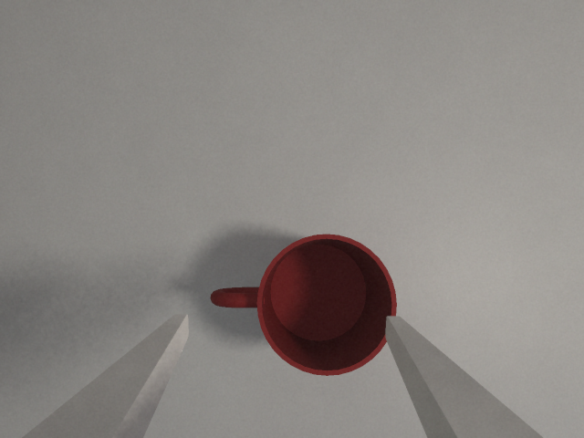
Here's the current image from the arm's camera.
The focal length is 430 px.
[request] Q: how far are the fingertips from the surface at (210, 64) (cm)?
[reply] 28.9 centimetres.
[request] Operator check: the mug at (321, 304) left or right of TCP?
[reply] Right.
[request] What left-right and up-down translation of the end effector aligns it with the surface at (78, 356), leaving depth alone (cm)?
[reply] Left: 17.6 centimetres, then down: 11.3 centimetres.
